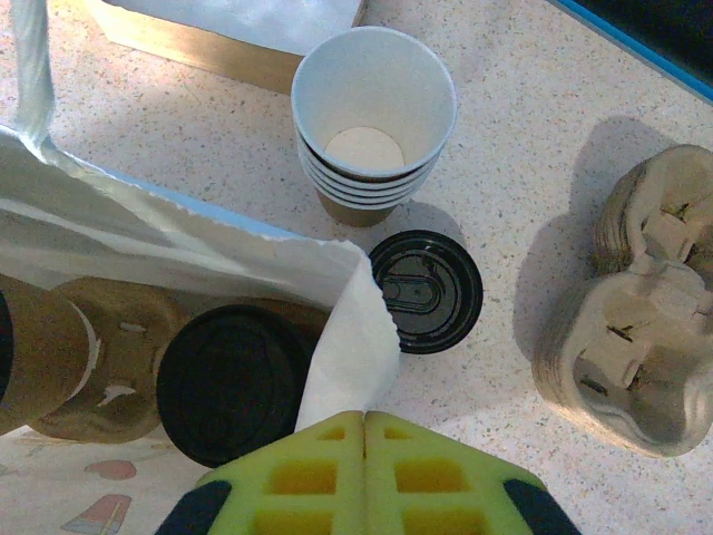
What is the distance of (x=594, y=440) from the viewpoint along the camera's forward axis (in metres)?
0.341

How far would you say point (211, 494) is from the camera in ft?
0.198

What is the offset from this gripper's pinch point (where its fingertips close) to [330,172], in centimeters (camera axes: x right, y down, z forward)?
(-1.6, -8.8, 14.3)

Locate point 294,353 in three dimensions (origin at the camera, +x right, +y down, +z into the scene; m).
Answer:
(-0.033, 0.043, 0.230)

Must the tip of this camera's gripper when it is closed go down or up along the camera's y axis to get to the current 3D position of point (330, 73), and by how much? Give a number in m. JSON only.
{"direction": "up", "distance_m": 0.150}

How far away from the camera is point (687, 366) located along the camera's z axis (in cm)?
29.0

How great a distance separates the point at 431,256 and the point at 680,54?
0.337 metres

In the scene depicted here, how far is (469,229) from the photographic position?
1.214ft

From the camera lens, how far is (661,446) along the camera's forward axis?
0.266 meters

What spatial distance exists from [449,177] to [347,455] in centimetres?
33.7

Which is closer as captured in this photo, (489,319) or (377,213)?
(377,213)

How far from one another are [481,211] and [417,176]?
151mm

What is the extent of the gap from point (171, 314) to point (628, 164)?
407 mm

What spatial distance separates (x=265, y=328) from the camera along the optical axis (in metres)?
0.228

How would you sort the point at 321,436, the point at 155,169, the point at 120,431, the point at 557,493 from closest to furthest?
the point at 321,436, the point at 120,431, the point at 557,493, the point at 155,169

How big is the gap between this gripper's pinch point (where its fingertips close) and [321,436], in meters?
0.017

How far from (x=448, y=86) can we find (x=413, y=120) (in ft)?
0.155

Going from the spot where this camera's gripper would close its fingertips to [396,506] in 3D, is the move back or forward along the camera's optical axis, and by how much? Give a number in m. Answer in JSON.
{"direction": "back", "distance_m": 0.035}

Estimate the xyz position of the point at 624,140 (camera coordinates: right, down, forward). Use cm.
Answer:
(24.5, -12.1, 39.8)

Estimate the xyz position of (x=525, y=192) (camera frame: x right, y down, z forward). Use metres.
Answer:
(0.146, -0.070, 0.380)

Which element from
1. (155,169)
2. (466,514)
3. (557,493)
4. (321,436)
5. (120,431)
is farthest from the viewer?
(155,169)

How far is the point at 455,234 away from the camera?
1.208 ft

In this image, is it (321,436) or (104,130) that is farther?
(104,130)

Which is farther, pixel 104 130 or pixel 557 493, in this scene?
pixel 104 130

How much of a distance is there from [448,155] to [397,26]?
0.449 feet

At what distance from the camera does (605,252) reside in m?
0.319

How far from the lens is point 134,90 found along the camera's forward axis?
375 mm
